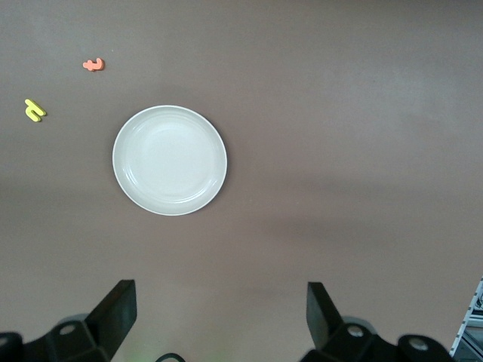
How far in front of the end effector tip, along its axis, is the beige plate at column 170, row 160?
about 377 millimeters
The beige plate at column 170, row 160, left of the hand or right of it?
left
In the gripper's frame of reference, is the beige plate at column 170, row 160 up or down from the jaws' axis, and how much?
57 millimeters up
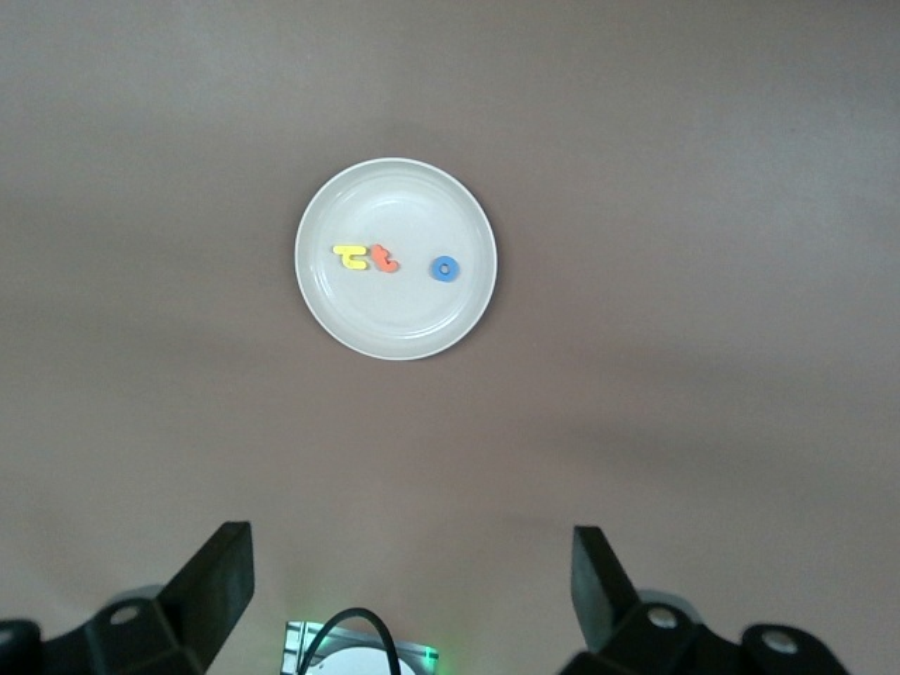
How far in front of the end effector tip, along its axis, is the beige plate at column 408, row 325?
about 411 millimeters
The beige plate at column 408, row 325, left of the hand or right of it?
left
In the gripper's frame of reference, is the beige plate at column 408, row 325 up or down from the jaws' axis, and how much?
27 millimeters up
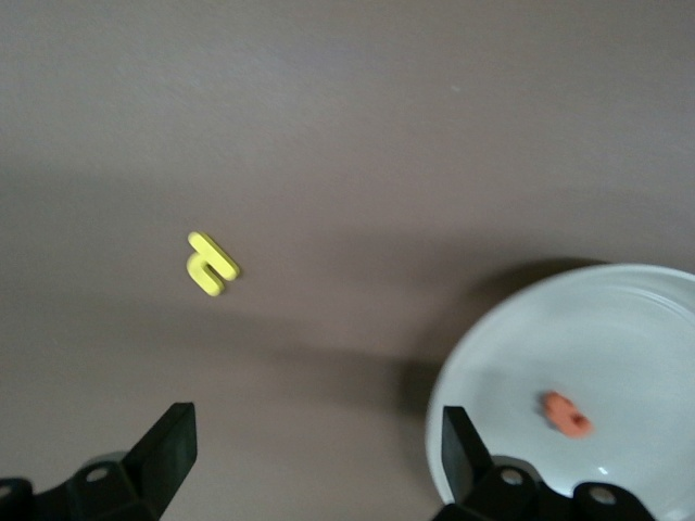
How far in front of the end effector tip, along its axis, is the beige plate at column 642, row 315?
about 70 millimeters
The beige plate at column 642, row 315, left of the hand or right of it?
right
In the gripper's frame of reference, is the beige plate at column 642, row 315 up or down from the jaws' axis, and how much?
22 millimeters up
